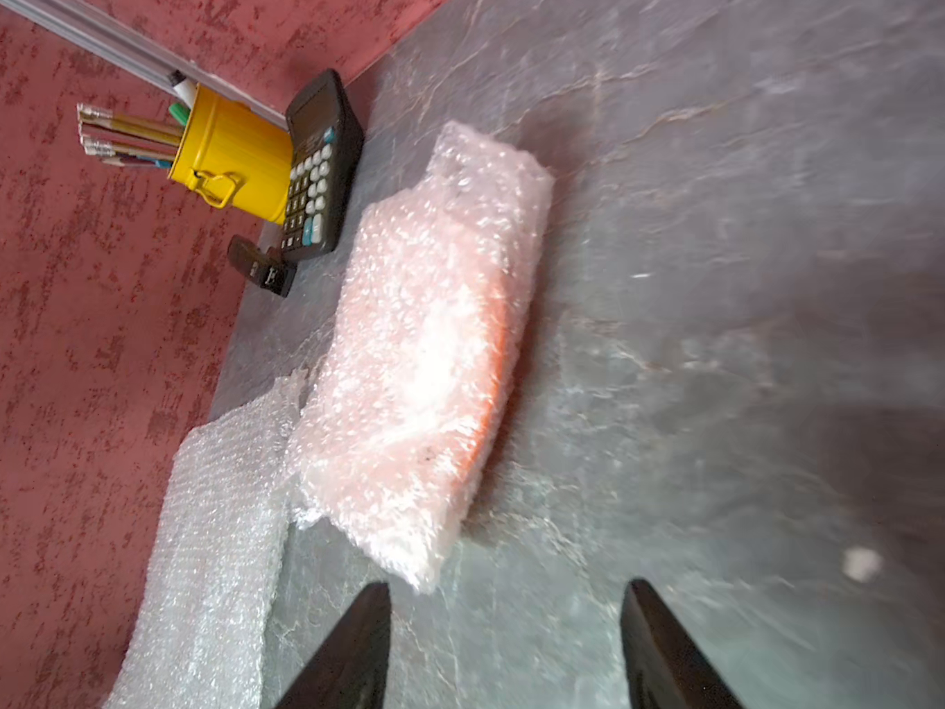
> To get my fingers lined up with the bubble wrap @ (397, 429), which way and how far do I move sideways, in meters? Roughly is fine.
Left 0.04 m
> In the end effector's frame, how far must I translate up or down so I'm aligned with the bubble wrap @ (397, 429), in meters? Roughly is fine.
Down 0.03 m
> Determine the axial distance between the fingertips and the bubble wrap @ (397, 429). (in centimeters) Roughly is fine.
10 cm
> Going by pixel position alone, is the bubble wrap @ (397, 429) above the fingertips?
Yes
